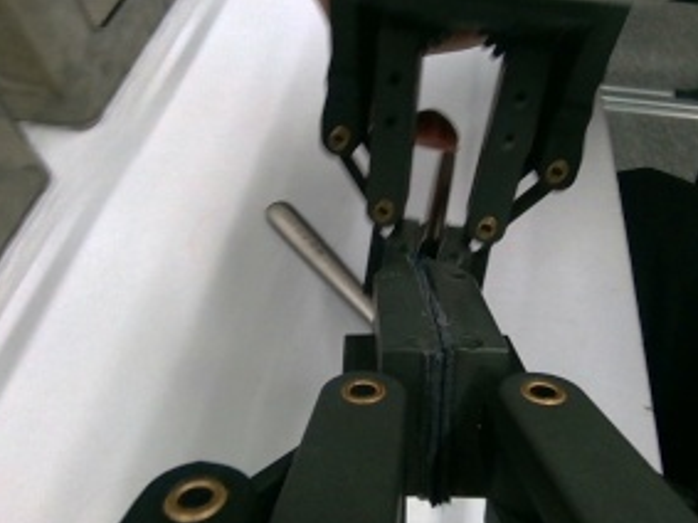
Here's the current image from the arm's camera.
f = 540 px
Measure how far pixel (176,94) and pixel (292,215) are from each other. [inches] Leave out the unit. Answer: 4.3
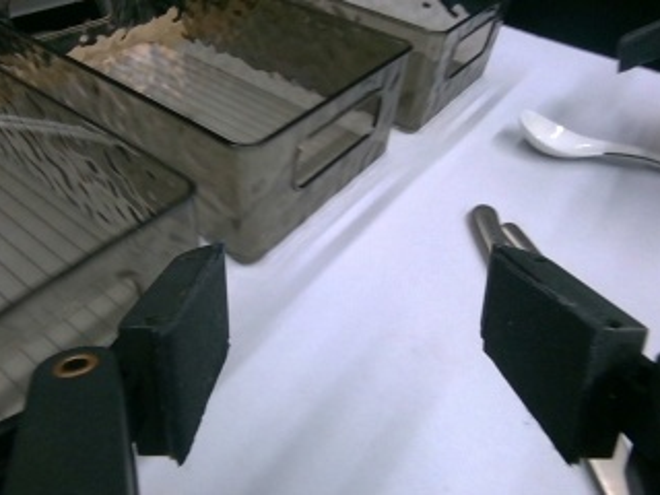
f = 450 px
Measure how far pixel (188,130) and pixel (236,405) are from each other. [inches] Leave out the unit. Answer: 4.8
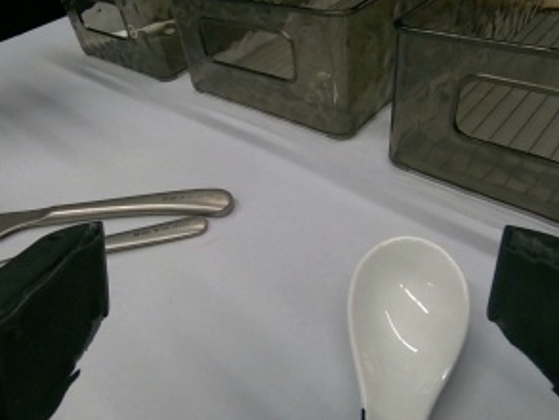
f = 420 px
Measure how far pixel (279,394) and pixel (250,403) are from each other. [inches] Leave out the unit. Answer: 0.4
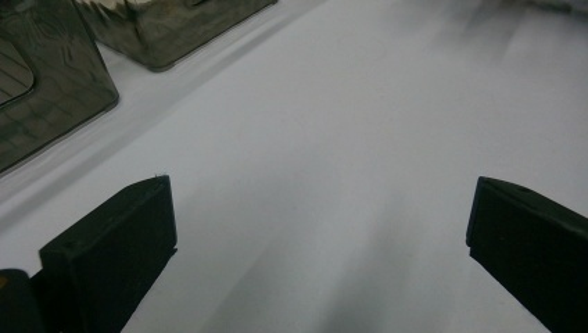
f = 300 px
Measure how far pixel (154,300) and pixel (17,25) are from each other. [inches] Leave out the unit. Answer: 5.1
